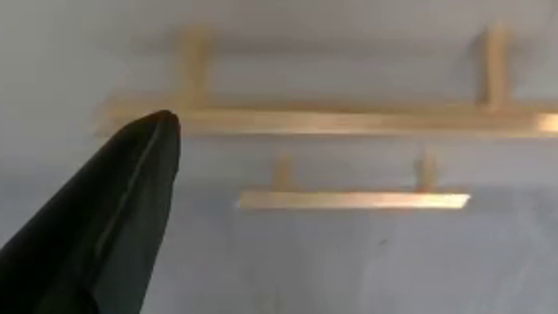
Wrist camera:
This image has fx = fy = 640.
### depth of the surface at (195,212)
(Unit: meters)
0.616 m

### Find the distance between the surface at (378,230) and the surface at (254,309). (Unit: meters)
0.131 m

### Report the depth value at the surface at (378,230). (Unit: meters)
0.582 m

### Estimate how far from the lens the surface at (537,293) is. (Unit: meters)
0.547 m

